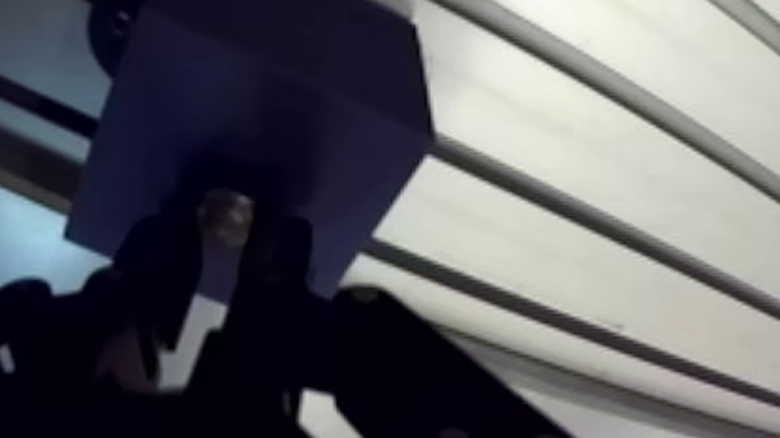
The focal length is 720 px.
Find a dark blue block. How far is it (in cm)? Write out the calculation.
Location: (267, 98)
Endpoints: (117, 77), (406, 180)
Size in pixels = √((406 − 117)² + (180 − 77)²) = 307 px
Physical size ≈ 7.4 cm
Depth = focal length × physical size ÷ size in pixels = 720 × 7.4 ÷ 307 = 17.4 cm
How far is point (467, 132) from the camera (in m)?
0.252
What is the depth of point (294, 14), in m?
0.190
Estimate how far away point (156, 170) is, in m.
0.175
